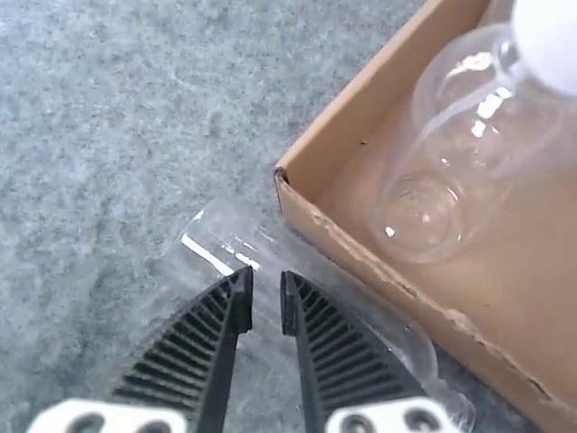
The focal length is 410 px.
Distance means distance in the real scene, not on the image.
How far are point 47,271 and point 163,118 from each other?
0.314ft

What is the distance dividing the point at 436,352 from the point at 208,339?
0.358ft

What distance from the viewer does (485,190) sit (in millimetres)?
207

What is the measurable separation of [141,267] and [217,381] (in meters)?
0.12

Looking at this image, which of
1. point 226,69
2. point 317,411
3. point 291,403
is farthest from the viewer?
point 226,69

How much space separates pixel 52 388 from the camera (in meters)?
0.17

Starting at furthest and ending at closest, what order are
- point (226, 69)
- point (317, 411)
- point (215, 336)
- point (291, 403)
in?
point (226, 69), point (291, 403), point (215, 336), point (317, 411)

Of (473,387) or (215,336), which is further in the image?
(473,387)

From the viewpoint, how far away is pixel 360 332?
10.4 cm

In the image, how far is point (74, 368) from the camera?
17.4 centimetres

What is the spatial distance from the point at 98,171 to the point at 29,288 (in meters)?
0.07

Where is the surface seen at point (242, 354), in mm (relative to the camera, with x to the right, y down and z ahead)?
(-25, 61, 182)

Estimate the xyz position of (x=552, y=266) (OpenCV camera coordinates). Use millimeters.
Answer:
(123, 24, 196)

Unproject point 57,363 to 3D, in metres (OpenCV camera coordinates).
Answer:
(-0.103, 0.062, 0.174)

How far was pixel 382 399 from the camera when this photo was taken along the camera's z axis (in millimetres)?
84

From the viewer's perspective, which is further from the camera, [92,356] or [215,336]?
[92,356]

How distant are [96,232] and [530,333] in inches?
8.38

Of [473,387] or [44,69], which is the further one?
[44,69]

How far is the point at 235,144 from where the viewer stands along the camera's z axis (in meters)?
0.22

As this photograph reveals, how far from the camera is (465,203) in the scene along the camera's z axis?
0.672 ft

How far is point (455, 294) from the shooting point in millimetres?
193

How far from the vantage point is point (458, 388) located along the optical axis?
175 millimetres
